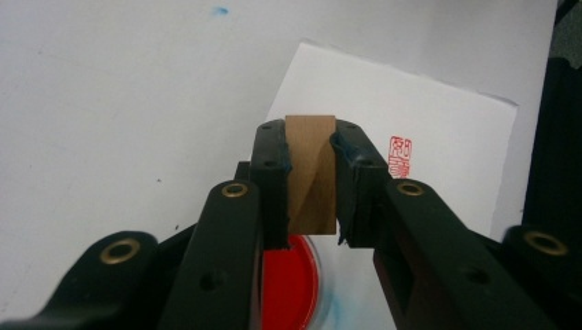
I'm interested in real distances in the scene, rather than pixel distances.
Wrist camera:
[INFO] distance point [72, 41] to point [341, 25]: 20.1 centimetres
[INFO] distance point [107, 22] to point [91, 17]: 1.5 centimetres
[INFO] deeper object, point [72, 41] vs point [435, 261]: point [72, 41]
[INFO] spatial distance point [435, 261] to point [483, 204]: 14.5 centimetres
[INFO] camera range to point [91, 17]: 22.8 centimetres
